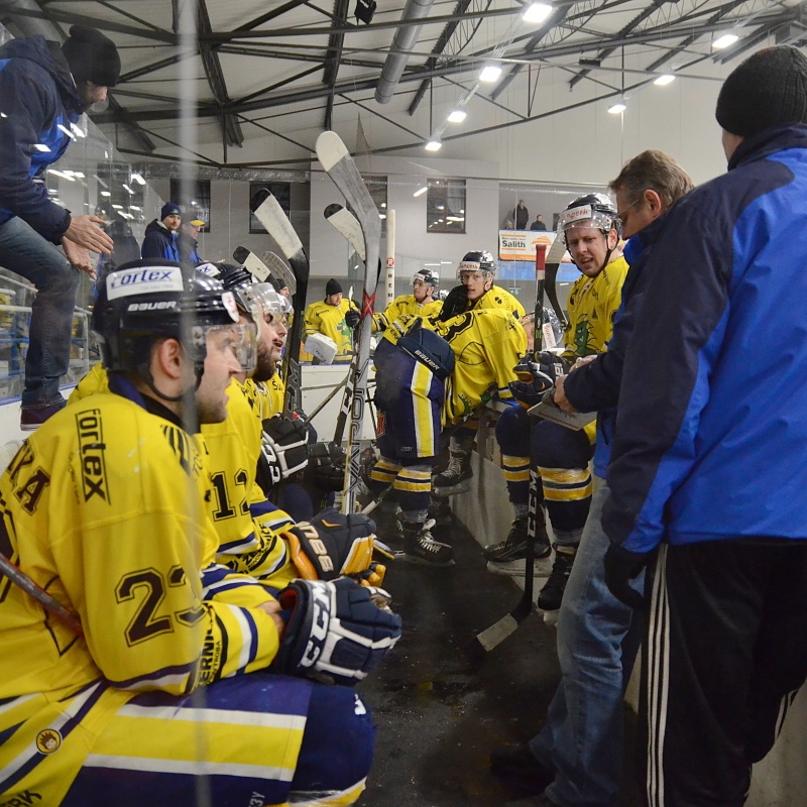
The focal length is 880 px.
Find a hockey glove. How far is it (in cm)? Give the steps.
Pixel: (335, 630)
Edge pixels: (280, 638), (401, 620)
Apparent size = sqrt((401 - 280)^2 + (638 - 620)^2) = 122 px
True size: about 24.8 cm
Distance from the camera = focal length * true size / apparent size = 880 * 24.8 / 122 = 178.9 cm
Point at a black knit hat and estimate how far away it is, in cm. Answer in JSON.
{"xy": [771, 92], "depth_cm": 180.9}
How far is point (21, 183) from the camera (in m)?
1.191
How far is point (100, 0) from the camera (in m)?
1.067
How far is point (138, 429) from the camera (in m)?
1.408
